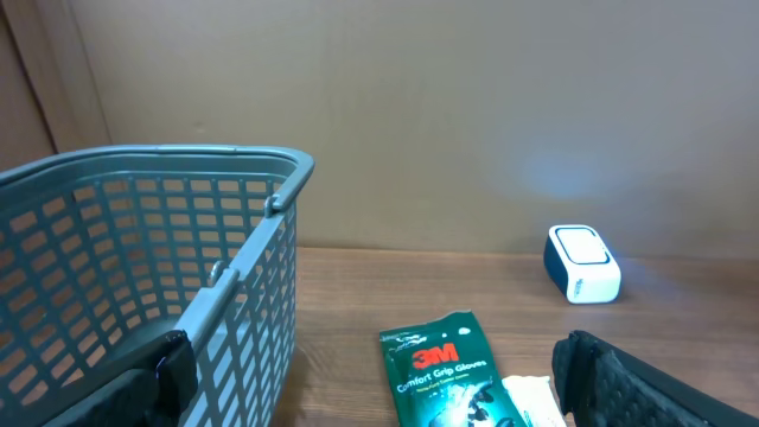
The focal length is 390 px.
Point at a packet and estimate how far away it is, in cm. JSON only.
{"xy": [448, 392], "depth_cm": 43.7}
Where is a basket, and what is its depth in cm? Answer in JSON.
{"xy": [135, 220], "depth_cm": 50.3}
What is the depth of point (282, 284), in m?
0.38
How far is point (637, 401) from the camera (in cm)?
7.0
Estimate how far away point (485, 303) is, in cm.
63.3
